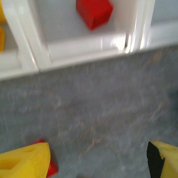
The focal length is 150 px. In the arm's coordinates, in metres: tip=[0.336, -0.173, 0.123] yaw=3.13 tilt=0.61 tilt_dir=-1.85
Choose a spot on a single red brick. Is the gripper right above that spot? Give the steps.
Single red brick: at (94, 13)
Going straight down, the gripper lands at: (82, 130)
Gap right in the picture ≈ 0.010 m
Gap up in the picture ≈ 0.143 m
Picture right, in the arm's axes = (cos(yaw), sin(yaw)) = (cos(3.13), sin(3.13)) = (-1.000, 0.012)
Picture up, in the arm's axes = (-sin(yaw), cos(yaw)) = (-0.012, -1.000)
Move = gap right × picture right + gap up × picture up = 0.010 × (-1.000, 0.012) + 0.143 × (-0.012, -1.000) = (-0.012, -0.143) m
Goal = tip + move = (0.336, -0.173) + (-0.012, -0.143) = (0.324, -0.316) m
Length of the move = √((-0.012)² + (-0.143)²) = 0.144 m
Lined up (within 0.02 m)? 0.144 ≥ 0.02, so no
